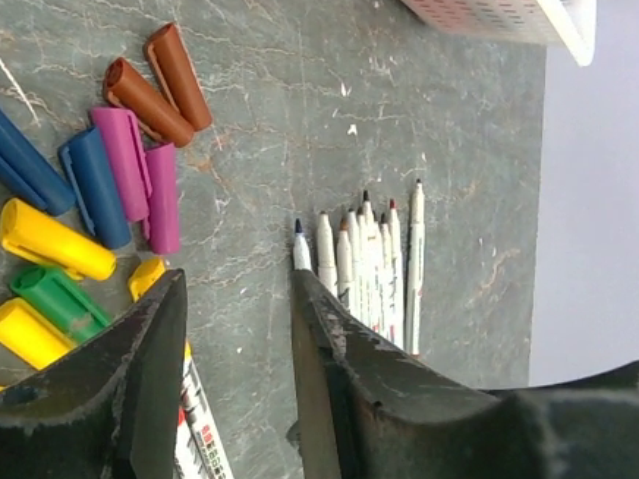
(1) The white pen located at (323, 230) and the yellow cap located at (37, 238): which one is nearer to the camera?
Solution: The yellow cap
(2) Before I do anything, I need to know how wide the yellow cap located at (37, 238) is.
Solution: 14 mm
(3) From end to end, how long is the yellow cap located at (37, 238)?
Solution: 39 mm
